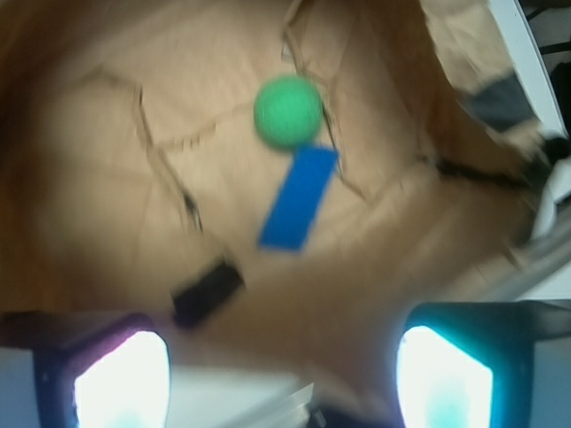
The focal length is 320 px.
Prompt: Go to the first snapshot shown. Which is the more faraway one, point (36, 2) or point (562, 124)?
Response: point (562, 124)

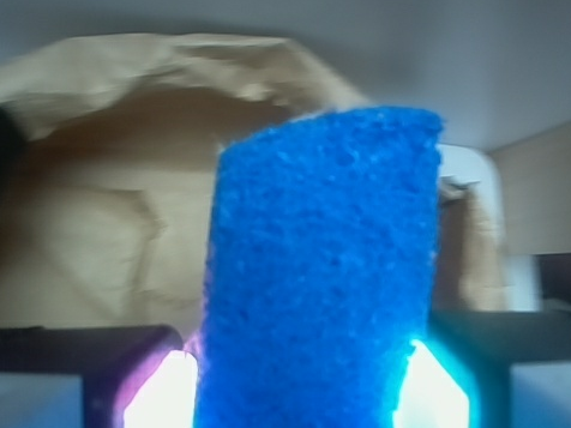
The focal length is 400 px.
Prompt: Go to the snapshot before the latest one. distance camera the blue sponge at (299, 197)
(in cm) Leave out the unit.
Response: 19.7

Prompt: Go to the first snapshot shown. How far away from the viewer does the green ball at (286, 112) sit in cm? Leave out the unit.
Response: 17.3

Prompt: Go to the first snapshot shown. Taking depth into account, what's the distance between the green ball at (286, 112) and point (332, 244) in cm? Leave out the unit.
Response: 9.4

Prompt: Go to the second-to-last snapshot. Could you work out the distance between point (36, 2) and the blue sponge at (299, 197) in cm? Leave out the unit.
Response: 17.5

